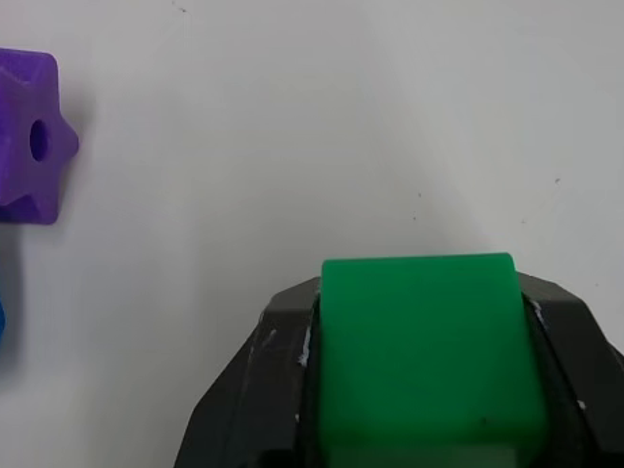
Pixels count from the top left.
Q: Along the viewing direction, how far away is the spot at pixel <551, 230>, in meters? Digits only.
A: 0.119
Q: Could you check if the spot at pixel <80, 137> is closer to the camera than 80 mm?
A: No
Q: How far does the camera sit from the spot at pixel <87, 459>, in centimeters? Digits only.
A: 9.2
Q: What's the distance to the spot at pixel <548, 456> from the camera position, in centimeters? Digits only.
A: 6.2
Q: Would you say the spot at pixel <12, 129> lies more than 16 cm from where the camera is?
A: No
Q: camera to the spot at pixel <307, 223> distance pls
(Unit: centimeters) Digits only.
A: 11.7
